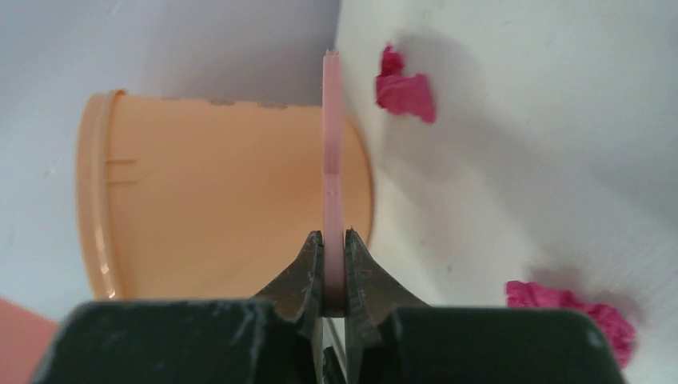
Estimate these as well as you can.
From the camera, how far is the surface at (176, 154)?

27.7 centimeters.

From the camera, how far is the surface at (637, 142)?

13.3 centimeters.

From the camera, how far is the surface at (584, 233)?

15.5 centimeters.

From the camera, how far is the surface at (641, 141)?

13.1 centimeters.

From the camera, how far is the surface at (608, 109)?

14.2 centimeters.

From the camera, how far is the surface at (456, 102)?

22.6 centimeters.

